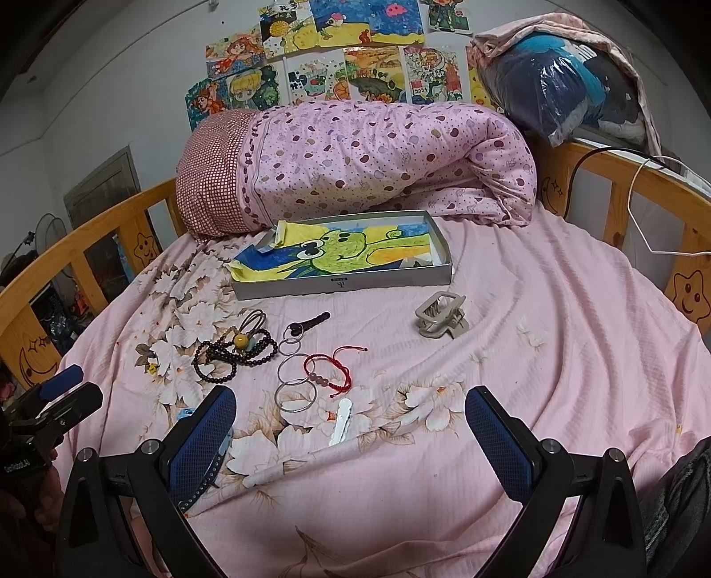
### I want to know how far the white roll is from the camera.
This image doesn't seem to have a white roll in it.

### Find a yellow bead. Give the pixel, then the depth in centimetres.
(241, 339), 31.5 cm

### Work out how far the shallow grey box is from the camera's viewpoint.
The camera is 38.9 cm from the shallow grey box.

